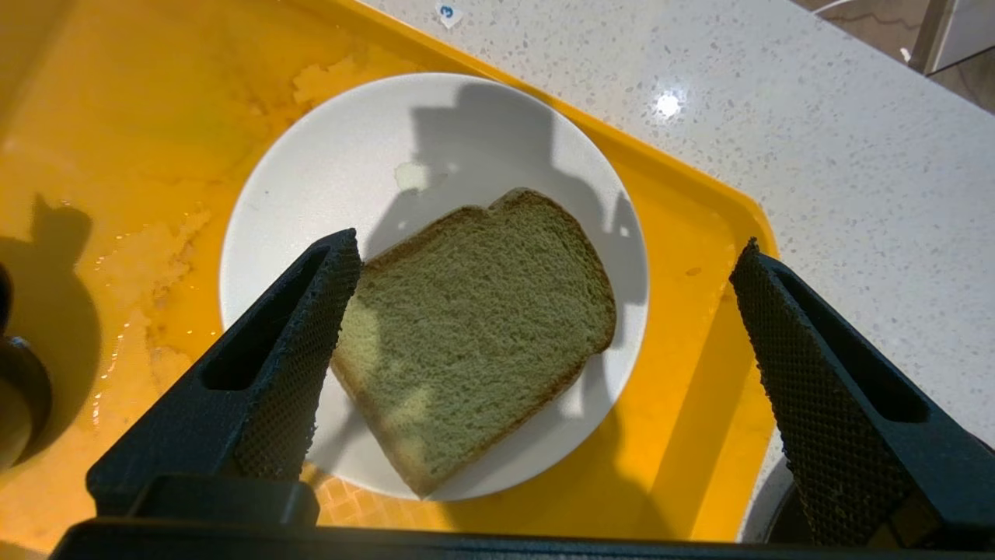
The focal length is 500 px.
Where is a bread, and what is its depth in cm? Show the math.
Position in the image: (478, 321)
Edge pixels: (358, 408), (586, 238)
Size in pixels = √((586 - 358)² + (408 - 238)²) = 284 px
Physical size ≈ 13.2 cm
Distance from the camera = focal length × physical size / size in pixels = 500 × 13.2 / 284 = 23.2 cm
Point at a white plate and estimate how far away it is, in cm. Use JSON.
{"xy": [413, 148], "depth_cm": 23.9}
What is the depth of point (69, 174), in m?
0.223
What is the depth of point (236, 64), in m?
0.234
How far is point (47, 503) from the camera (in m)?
0.220
